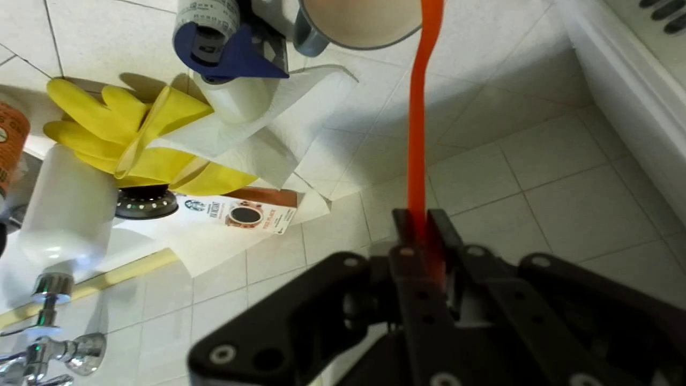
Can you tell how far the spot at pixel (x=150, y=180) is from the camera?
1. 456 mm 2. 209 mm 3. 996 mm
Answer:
1
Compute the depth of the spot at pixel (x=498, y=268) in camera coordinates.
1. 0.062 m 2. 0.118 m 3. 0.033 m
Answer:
2
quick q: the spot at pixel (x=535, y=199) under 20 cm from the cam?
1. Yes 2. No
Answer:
2
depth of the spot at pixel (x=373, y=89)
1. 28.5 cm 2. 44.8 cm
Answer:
2
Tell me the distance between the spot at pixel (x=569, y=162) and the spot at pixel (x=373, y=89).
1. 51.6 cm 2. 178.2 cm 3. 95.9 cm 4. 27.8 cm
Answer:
4
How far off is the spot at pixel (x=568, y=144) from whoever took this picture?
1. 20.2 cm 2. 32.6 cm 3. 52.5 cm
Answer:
3
